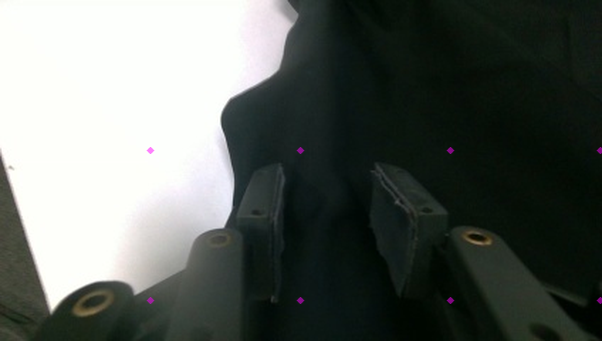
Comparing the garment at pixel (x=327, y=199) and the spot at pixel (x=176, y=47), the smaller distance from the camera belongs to the garment at pixel (x=327, y=199).
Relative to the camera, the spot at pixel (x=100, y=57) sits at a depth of 17.0 cm.
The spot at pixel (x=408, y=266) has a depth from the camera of 7.6 cm.
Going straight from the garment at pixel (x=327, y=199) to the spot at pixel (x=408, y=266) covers 5.9 cm.
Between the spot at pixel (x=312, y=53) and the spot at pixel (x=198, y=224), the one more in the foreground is the spot at pixel (x=198, y=224).
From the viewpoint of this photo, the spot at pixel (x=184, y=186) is 13.9 cm away.
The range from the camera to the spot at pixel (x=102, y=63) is 16.8 cm.
